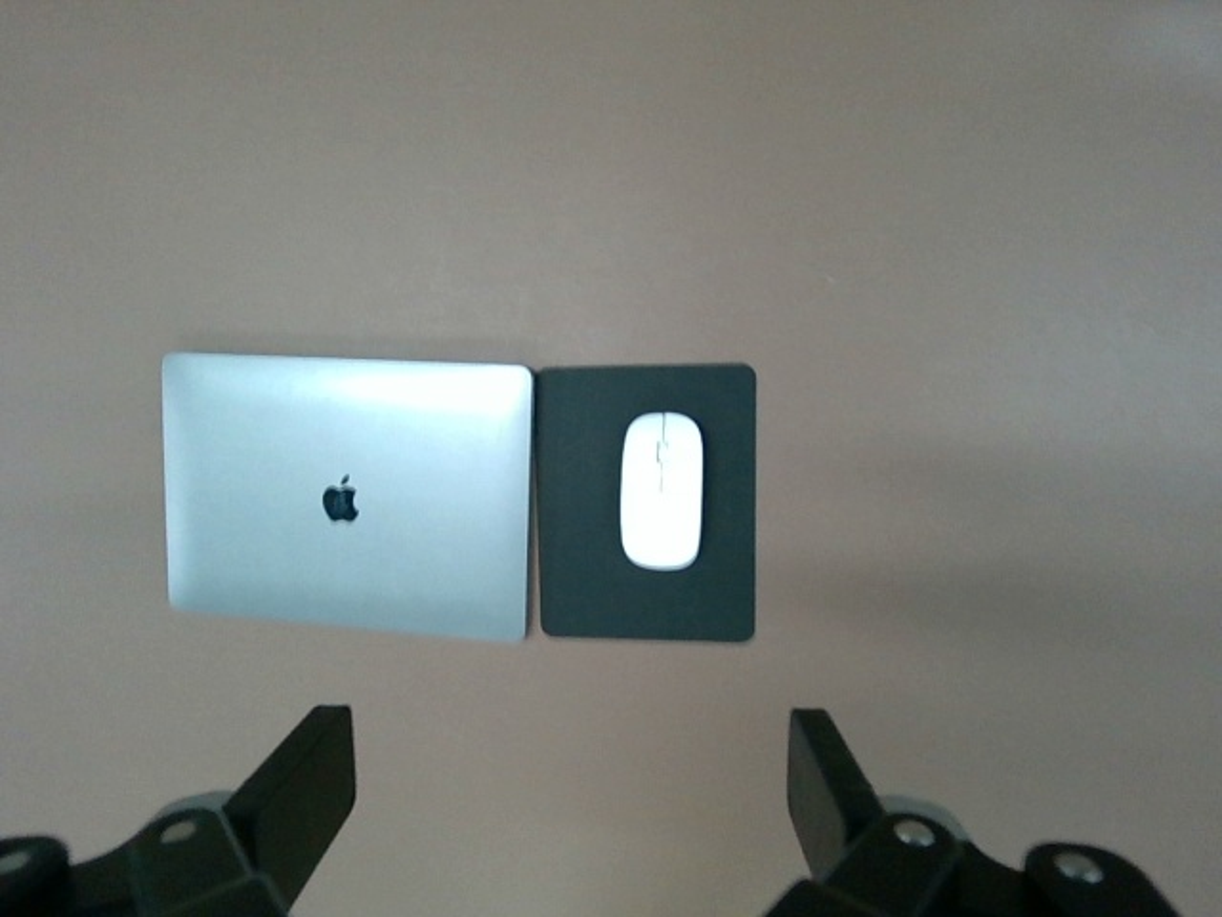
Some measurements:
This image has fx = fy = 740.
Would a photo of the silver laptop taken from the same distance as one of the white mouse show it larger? yes
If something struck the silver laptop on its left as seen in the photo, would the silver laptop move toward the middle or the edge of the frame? the middle
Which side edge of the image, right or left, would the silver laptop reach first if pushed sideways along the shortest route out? left
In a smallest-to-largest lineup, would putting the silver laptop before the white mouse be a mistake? yes
